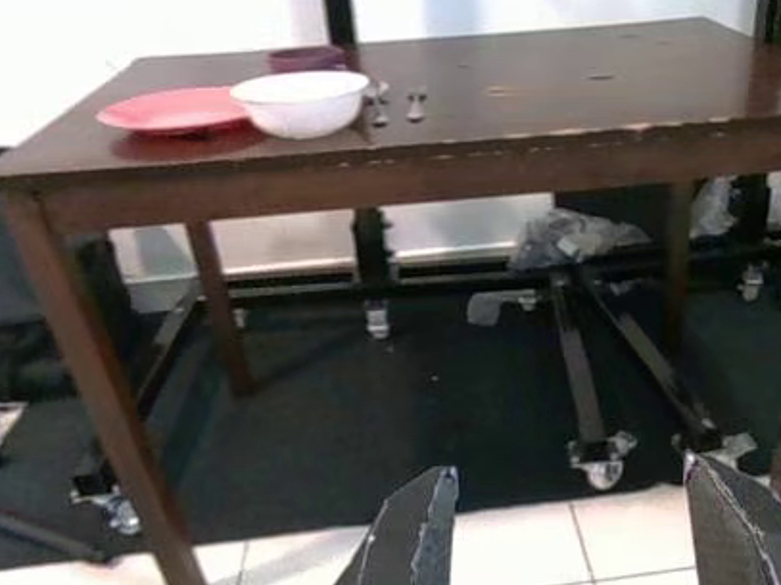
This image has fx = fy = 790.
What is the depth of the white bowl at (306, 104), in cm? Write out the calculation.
Actual size ≈ 12.0 cm
Endpoints: (242, 104), (359, 104)
Size in pixels = 359 - 242 = 117 px
Distance = focal length * actual size / size in pixels = 790 * 12.0 / 117 = 81.0 cm
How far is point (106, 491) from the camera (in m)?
1.167
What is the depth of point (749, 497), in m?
0.094
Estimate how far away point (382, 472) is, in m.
1.301
